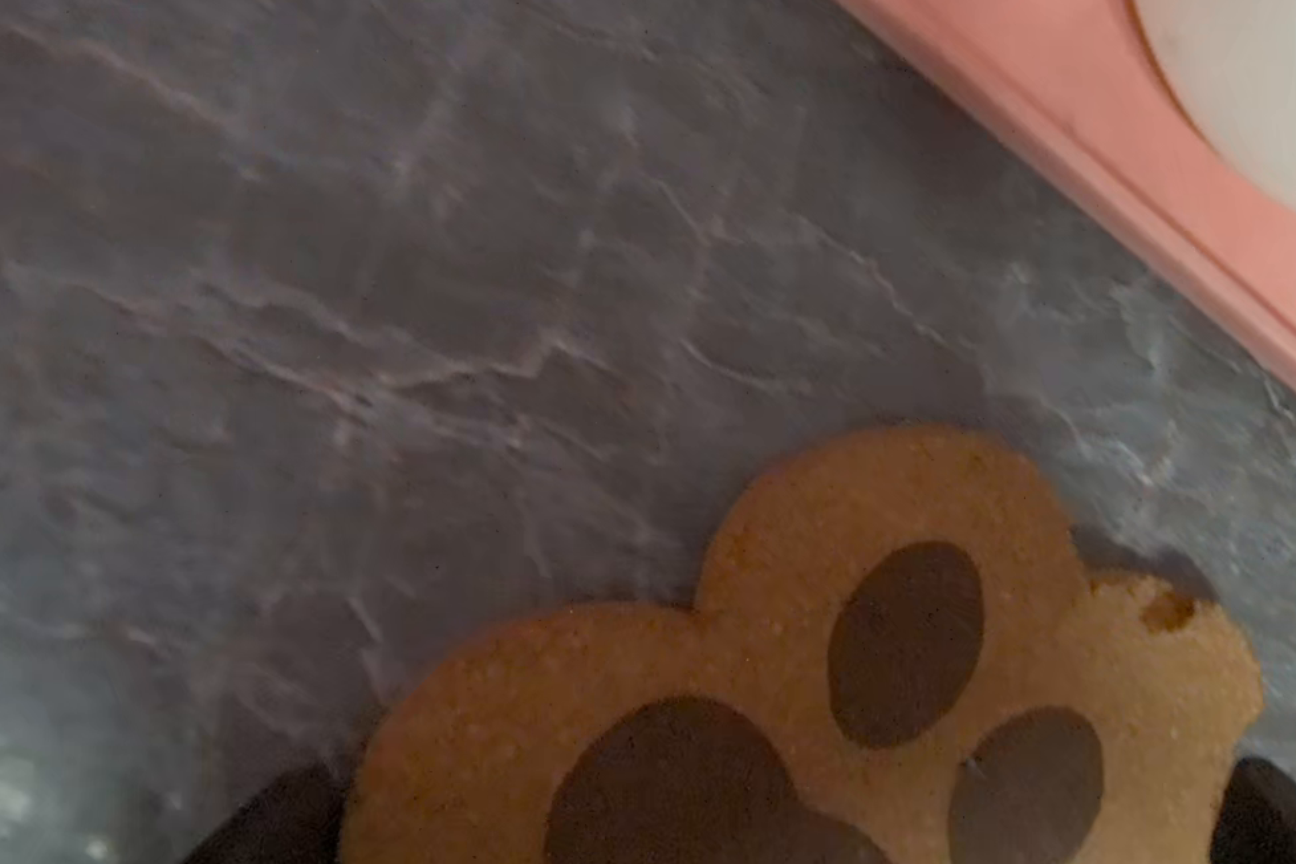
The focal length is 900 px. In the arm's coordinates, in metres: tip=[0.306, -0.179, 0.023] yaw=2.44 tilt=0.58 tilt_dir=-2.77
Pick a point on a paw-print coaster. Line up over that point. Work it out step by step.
Paw-print coaster: pixel (780, 844)
Spot straight below the gripper: (739, 773)
Offset right in the image ≈ 0.005 m
Offset up in the image ≈ -0.008 m
Image right, in the arm's axes = (cos(yaw), sin(yaw)) = (cos(2.44), sin(2.44)) = (-0.764, 0.645)
Image up, in the arm's axes = (-sin(yaw), cos(yaw)) = (-0.645, -0.764)
Move = offset right × image right + offset up × image up = 0.005 × (-0.764, 0.645) + (-0.008) × (-0.645, -0.764) = (0.001, 0.009) m
Goal = tip + move = (0.306, -0.179) + (0.001, 0.009) = (0.307, -0.170) m
Distance to move = √(0.001² + 0.009²) = 0.009 m
Already lined up (within 0.02 m)? 0.009 < 0.02, so yes
